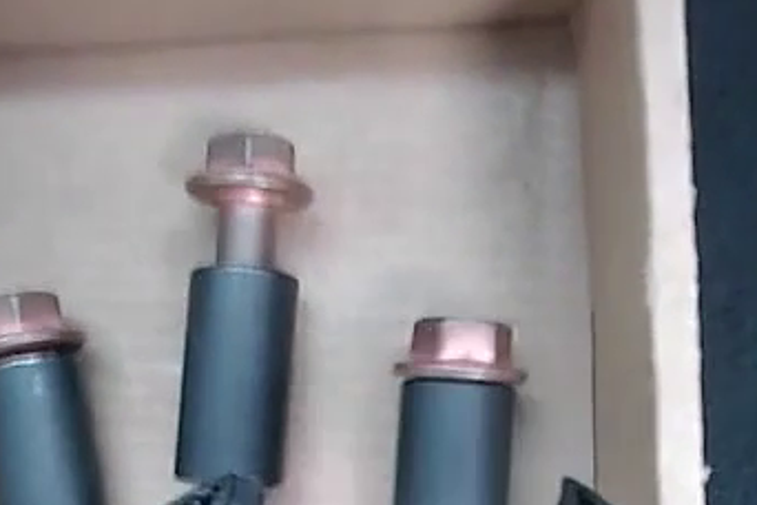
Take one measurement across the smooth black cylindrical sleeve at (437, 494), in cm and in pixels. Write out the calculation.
Real size ≈ 1.7 cm
Endpoints: (394, 492), (507, 499)
Size in pixels = √((507 - 394)² + (499 - 492)²) = 113 px
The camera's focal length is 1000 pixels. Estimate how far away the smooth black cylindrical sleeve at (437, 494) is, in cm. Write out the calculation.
Distance from the camera = focal length · real size / size in pixels = 1000 · 1.7 / 113 = 15.0 cm
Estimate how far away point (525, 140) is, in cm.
16.4
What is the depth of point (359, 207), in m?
0.168
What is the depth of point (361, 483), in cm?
16.4
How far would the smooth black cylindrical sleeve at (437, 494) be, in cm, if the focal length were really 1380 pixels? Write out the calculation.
Distance from the camera = focal length · real size / size in pixels = 1380 · 1.7 / 113 = 20.8 cm
